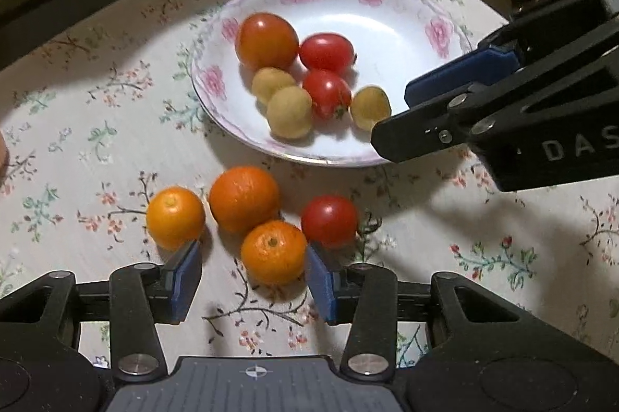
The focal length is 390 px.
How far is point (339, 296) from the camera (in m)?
0.10
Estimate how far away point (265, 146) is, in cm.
19.8
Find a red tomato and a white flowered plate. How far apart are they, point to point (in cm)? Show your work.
Red tomato: pixel (330, 217), depth ~ 18.2 cm
White flowered plate: pixel (400, 34), depth ~ 26.5 cm
Offset in the image plane ~ 14.0 cm
Depth offset = 26.5 - 18.2 = 8.3 cm
Straight-line distance = sqrt(offset in the image plane**2 + depth offset**2) = sqrt(14.0**2 + 8.3**2) = 16.3 cm
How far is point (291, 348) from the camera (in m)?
0.17
